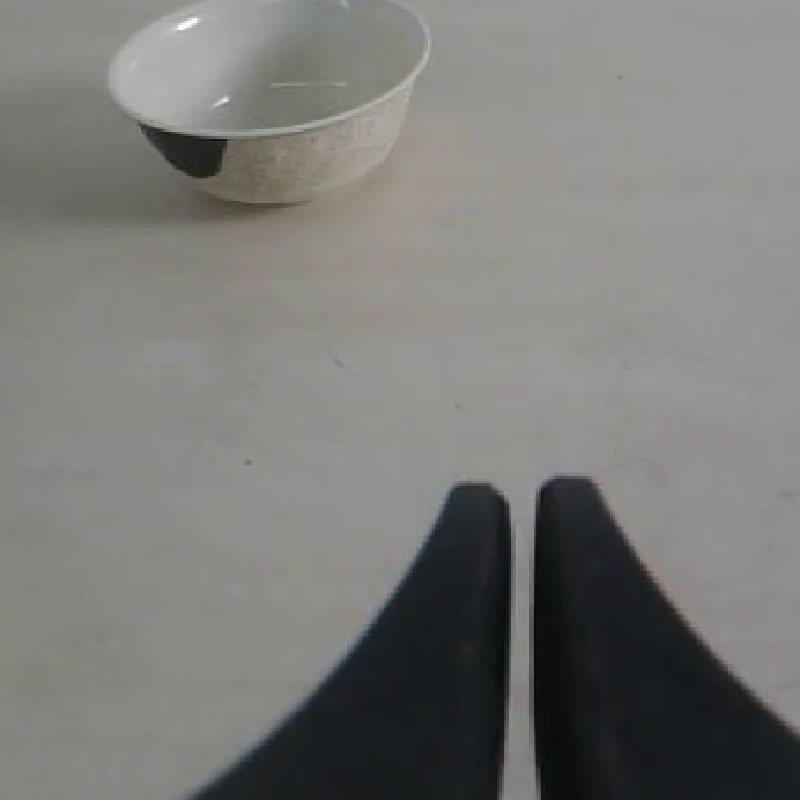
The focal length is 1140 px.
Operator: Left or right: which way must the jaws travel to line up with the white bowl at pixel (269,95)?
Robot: Going by the photo, left.
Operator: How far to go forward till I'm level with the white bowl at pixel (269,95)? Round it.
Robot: About 16 inches, forward only.
